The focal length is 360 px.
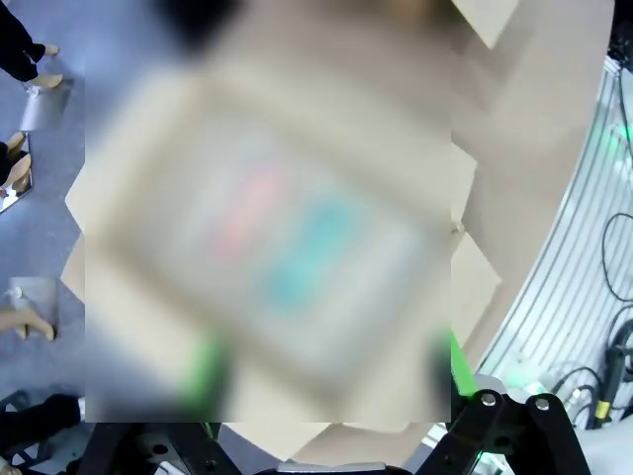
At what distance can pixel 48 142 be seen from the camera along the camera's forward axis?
143.6cm

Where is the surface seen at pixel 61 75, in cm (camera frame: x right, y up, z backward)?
(-139.4, 91.7, -145.4)

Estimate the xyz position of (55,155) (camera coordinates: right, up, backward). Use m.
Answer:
(-1.310, 0.439, -1.430)

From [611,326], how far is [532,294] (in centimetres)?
26.0

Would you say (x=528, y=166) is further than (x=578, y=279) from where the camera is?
No

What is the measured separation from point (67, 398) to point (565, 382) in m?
1.88

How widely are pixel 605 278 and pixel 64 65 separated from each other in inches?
96.62

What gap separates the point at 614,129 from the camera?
0.62 metres

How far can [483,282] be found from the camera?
40.6cm

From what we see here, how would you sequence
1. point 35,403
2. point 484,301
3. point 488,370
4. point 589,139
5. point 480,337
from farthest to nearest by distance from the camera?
1. point 35,403
2. point 589,139
3. point 488,370
4. point 480,337
5. point 484,301

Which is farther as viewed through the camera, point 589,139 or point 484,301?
point 589,139

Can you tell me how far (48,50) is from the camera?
1441mm

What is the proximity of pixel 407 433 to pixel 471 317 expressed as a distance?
192 millimetres

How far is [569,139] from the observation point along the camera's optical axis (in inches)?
18.59

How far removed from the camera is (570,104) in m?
0.48

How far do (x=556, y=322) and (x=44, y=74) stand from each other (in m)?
2.49

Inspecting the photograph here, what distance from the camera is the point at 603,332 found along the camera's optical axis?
0.58 metres

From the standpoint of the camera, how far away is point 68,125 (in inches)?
56.69

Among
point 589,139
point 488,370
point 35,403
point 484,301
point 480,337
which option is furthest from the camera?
point 35,403

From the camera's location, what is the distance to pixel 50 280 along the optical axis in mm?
1393

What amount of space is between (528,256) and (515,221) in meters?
0.06

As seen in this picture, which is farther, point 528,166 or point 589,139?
point 589,139

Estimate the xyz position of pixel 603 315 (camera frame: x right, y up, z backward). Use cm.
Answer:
(62.1, -15.5, -58.6)
